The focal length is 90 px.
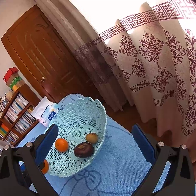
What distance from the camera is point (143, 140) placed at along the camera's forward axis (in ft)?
0.261

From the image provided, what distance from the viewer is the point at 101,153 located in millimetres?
170

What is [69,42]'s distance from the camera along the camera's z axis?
0.780m

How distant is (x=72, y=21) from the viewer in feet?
2.031

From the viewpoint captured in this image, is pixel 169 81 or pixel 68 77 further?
pixel 68 77

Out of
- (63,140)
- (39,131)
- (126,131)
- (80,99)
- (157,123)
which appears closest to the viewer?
(126,131)

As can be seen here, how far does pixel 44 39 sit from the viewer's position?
3.089 feet

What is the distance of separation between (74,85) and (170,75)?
47.87 inches

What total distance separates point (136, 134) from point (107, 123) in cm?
13.4

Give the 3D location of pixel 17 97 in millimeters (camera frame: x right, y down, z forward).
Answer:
(-1163, -9, 965)

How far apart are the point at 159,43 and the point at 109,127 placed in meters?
0.375

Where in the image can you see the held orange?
(45, 166)

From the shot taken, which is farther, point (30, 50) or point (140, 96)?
point (30, 50)

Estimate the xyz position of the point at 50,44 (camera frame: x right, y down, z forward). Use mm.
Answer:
(-653, -755, 1002)

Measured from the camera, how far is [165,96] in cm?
41.3

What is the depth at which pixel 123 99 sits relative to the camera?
3.610 ft

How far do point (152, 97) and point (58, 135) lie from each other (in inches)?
18.47

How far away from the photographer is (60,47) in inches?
42.21

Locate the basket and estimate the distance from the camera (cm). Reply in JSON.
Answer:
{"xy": [80, 114], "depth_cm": 27.8}
